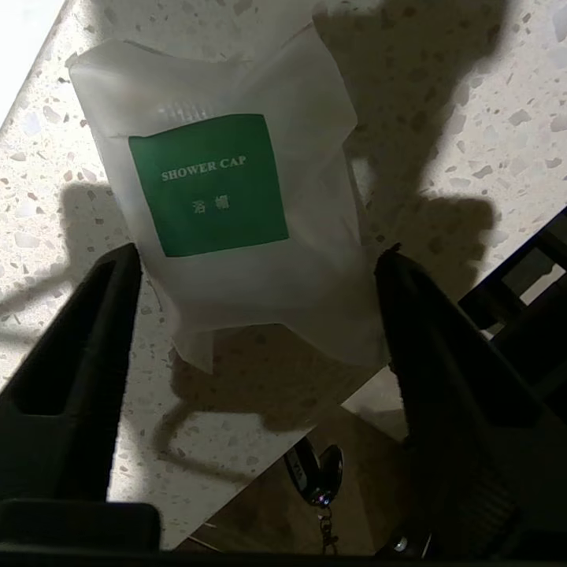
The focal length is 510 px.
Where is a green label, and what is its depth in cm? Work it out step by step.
Position in the image: (205, 164)
Endpoints: (146, 199), (277, 173)
Size in pixels = √((277 - 146)² + (199 - 173)²) = 134 px
Actual size ≈ 3.0 cm
Distance from the camera = focal length · actual size / size in pixels = 510 · 3.0 / 134 = 11.4 cm
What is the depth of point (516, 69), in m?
0.117
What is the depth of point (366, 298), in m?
0.132
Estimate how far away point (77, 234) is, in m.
0.140
